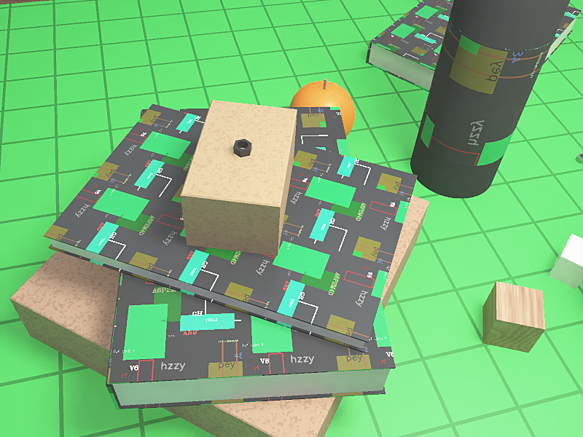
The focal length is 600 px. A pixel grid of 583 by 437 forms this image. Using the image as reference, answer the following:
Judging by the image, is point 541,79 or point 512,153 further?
point 541,79

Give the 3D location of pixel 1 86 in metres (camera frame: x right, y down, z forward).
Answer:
(-0.291, -0.132, 0.596)

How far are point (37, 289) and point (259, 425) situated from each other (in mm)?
169

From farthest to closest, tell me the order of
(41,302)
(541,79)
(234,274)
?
1. (541,79)
2. (41,302)
3. (234,274)

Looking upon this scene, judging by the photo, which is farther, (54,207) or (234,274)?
(54,207)

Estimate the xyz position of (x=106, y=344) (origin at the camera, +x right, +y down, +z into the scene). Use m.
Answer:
(-0.112, 0.076, 0.360)

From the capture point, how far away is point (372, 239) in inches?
14.36

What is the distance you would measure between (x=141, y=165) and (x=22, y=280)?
13.8cm

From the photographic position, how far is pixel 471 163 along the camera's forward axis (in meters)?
0.491

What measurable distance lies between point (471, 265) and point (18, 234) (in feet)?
1.185

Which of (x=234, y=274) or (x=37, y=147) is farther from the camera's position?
(x=37, y=147)

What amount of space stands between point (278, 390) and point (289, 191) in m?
0.126

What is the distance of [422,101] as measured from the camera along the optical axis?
61.2cm

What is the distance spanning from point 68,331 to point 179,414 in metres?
0.086

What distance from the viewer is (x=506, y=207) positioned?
20.41 inches

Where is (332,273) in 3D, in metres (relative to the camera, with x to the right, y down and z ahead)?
(0.024, 0.032, 0.346)

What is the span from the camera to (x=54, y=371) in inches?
15.70

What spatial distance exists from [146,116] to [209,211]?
13.8 centimetres

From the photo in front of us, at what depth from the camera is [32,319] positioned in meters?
0.386

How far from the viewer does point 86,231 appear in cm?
35.8

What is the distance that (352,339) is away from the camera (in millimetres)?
324

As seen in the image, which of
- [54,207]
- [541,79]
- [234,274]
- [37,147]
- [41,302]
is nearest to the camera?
[234,274]

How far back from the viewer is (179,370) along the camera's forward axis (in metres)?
0.315
